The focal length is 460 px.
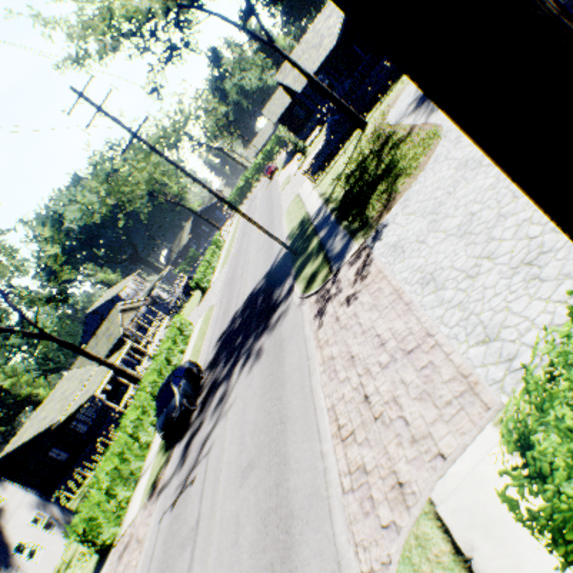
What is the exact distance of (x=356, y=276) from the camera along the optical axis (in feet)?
46.7

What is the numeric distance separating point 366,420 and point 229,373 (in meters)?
12.5

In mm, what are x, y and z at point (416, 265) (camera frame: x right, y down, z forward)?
(3296, -535, 11228)

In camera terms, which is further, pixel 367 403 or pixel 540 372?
pixel 367 403

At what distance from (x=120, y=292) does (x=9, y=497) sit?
46.4 meters

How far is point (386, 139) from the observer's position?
2195 cm

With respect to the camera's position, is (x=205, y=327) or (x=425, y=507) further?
(x=205, y=327)

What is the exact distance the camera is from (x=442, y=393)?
748 centimetres

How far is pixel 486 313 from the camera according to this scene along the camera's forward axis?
7754 millimetres

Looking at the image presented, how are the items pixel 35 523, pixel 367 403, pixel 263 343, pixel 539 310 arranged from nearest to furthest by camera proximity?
pixel 539 310 → pixel 367 403 → pixel 263 343 → pixel 35 523

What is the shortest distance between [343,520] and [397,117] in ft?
66.5

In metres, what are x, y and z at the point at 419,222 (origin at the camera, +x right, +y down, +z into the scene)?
(3.80, -1.82, 12.69)

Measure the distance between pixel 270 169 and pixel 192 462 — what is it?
5555cm

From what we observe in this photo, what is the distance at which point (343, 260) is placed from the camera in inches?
633

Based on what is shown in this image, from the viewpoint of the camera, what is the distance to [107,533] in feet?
63.9

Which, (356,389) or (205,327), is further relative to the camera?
(205,327)

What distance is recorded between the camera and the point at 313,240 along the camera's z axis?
2185 centimetres

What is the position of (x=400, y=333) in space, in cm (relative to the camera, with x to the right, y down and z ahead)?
(253, 104, 982)

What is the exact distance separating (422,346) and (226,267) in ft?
131

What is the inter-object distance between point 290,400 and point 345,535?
18.1 ft

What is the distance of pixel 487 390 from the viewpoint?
6636 millimetres

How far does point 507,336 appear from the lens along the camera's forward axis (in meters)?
6.96

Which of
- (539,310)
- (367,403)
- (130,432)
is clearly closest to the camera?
(539,310)
